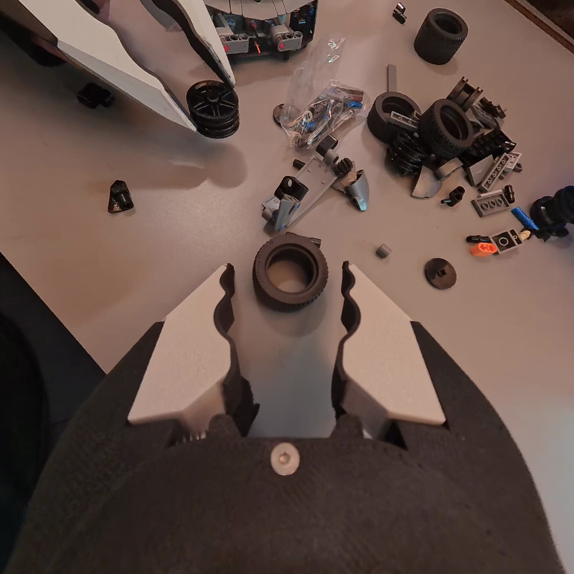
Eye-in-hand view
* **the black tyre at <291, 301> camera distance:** 0.133 meters
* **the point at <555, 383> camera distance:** 0.169 meters
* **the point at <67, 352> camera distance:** 0.252 meters
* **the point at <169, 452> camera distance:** 0.050 meters
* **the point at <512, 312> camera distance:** 0.180 meters
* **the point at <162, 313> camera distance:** 0.142 meters
